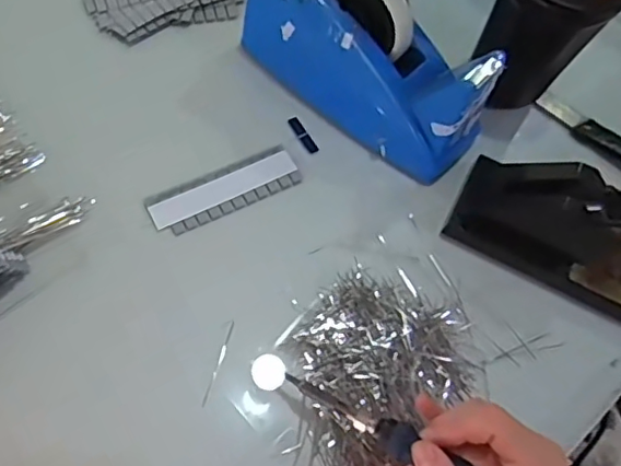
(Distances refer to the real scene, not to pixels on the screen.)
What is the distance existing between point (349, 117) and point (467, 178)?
10.8 cm

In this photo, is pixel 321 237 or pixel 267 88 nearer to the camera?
pixel 321 237

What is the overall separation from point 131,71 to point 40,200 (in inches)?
5.90

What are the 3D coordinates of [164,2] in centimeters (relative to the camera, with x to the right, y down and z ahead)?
(-14.0, -21.8, 57.9)

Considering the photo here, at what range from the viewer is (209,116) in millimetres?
546

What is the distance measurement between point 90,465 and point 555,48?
46.0 cm

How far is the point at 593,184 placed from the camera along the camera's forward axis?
489 millimetres

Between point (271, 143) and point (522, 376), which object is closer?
point (522, 376)

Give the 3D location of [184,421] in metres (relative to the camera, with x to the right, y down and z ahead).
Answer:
(-0.090, 0.132, 0.435)

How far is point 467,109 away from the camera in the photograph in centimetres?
48.9

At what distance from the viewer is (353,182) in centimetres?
53.5

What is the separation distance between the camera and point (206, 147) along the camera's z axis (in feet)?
1.744

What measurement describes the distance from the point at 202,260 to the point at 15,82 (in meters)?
0.231

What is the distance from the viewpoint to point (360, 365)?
462 mm

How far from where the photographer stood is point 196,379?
44.8 cm

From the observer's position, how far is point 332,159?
540mm

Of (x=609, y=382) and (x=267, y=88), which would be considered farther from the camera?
(x=267, y=88)

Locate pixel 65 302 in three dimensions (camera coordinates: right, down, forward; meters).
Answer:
(-0.184, 0.052, 0.448)

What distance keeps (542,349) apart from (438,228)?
0.114 meters

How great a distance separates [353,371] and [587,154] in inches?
11.67

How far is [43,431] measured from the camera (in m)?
0.413
